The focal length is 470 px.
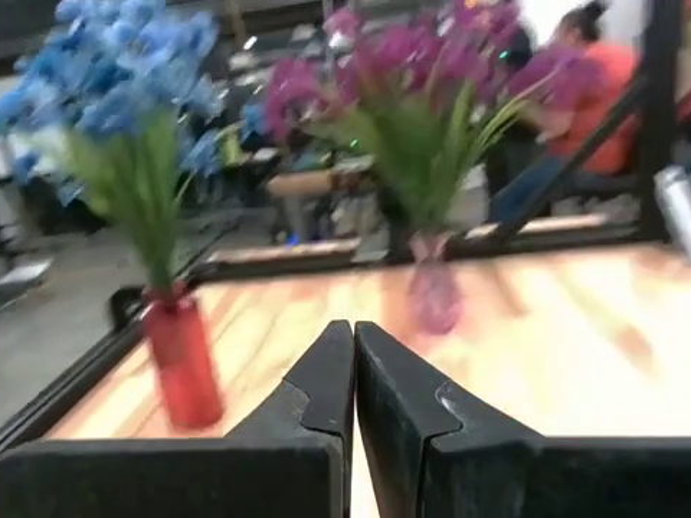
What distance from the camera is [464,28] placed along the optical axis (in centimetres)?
41.3

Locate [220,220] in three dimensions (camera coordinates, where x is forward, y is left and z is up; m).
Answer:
(4.729, 1.291, 0.392)

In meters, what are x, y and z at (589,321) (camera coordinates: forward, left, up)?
(0.518, -0.260, -0.067)

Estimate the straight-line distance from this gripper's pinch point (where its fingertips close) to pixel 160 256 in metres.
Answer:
0.298

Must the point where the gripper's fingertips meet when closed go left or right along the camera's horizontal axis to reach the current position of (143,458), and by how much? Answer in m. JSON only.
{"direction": "left", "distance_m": 0.017}

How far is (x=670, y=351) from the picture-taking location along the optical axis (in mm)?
446

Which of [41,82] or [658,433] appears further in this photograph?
[658,433]

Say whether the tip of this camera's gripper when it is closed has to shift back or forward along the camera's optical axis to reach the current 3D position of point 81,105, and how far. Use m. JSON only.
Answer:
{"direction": "forward", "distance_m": 0.171}

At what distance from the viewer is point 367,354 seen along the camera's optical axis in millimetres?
88

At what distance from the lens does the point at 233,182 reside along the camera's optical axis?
460.4cm

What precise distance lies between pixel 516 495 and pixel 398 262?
73.2 cm

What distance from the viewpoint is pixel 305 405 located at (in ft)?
0.218

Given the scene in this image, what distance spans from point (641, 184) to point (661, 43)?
0.187 meters

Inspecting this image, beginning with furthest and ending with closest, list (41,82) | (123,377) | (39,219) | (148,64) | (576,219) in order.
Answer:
(39,219) → (576,219) → (123,377) → (41,82) → (148,64)

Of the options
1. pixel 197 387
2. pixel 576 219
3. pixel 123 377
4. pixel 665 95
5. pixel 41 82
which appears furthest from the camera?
pixel 576 219

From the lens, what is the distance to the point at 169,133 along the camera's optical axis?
316 mm

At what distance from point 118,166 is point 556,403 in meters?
0.385

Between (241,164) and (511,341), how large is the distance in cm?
432.4

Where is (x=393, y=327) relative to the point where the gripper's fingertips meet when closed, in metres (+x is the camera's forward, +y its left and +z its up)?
(0.447, -0.054, -0.061)

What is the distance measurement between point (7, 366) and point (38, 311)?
0.902 metres

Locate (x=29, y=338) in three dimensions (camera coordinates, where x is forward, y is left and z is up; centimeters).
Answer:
(277.0, 199.7, -50.5)

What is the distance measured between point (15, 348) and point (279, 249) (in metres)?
2.598

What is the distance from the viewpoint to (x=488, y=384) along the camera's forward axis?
42.6 cm

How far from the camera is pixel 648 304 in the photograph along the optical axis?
53.9cm

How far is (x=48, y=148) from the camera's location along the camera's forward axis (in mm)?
299

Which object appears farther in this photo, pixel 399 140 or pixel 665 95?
pixel 665 95
